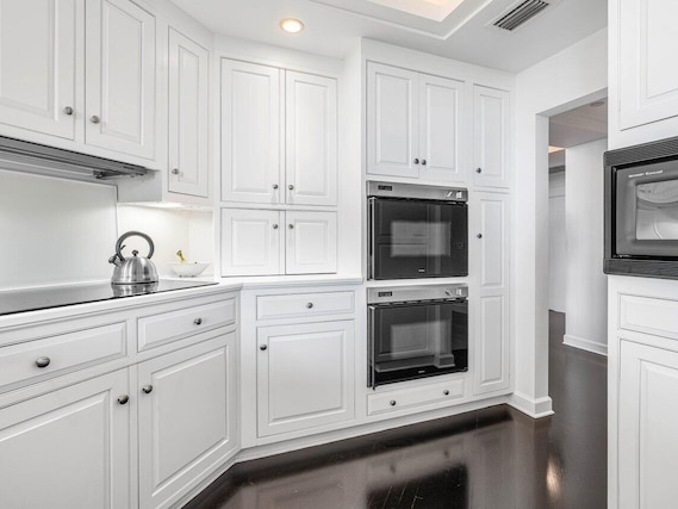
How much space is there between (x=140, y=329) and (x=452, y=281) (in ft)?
6.32

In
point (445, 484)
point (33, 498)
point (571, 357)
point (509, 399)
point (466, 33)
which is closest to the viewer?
point (33, 498)

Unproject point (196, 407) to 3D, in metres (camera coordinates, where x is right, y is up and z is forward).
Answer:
(-0.69, -0.74, 1.72)

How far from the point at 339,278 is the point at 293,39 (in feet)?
5.03

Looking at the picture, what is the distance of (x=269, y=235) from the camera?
92.9 inches

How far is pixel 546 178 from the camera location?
8.47 feet

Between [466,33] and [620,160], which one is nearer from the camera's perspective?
[620,160]

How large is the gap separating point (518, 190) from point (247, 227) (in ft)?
6.66

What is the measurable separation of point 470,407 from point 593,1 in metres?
2.63

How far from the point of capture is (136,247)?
2.17 m

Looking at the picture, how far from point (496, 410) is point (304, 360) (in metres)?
1.58

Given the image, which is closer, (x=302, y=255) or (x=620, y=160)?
(x=620, y=160)

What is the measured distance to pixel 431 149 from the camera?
2445 millimetres

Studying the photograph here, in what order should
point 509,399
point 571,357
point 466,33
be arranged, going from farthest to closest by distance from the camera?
point 571,357 > point 509,399 > point 466,33

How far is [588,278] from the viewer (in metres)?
4.05

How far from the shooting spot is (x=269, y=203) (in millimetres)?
2335

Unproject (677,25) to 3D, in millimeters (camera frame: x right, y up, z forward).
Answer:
(1145, 774, 1172)

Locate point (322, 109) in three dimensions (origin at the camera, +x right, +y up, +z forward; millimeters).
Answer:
(-114, 1000, 2439)

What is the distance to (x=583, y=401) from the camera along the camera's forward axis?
2.78 meters

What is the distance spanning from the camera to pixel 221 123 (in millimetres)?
2216

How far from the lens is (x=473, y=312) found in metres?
2.56

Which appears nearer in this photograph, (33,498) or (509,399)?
(33,498)

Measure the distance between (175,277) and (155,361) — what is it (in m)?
0.84
